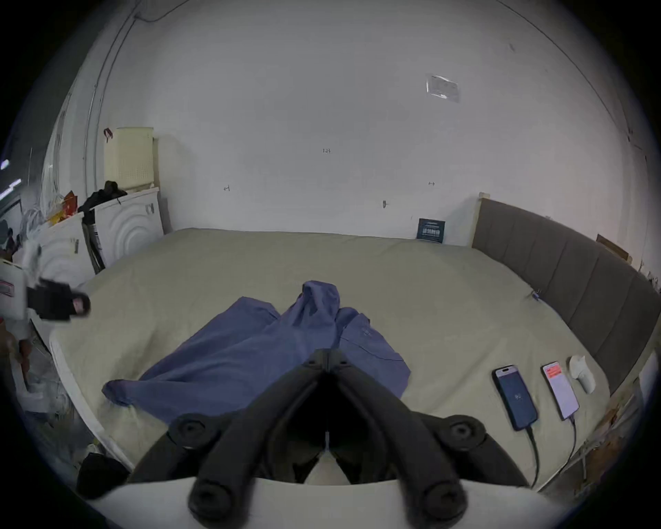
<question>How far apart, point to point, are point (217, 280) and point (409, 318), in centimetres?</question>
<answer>approximately 57.4cm</answer>
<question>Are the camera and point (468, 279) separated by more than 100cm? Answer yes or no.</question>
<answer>no</answer>
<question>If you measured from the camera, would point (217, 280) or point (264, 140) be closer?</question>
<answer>point (217, 280)</answer>
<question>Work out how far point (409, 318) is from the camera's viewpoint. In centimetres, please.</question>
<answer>approximately 44.0cm</answer>
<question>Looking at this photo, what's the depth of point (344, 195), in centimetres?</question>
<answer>approximately 105.7cm</answer>
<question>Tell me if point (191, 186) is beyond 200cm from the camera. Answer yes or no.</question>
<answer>no</answer>
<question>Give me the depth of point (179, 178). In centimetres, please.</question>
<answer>approximately 105.5cm</answer>
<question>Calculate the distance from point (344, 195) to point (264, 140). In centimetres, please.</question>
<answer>approximately 57.8cm</answer>
